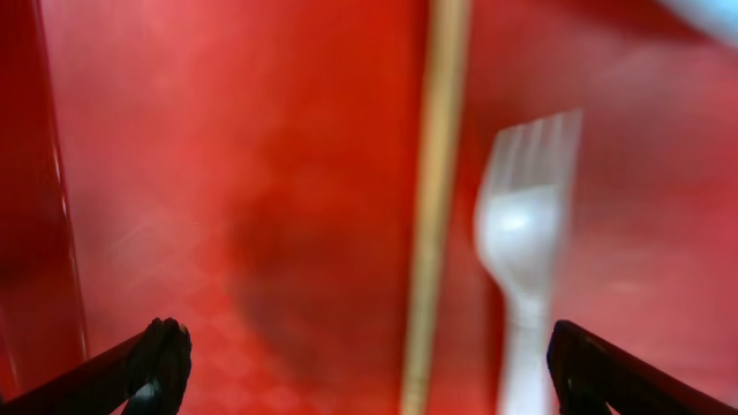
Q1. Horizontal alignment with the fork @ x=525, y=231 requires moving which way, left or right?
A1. right

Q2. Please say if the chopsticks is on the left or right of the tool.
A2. right

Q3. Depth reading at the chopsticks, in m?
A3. 0.104

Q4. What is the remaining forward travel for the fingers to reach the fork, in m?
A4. 0.027

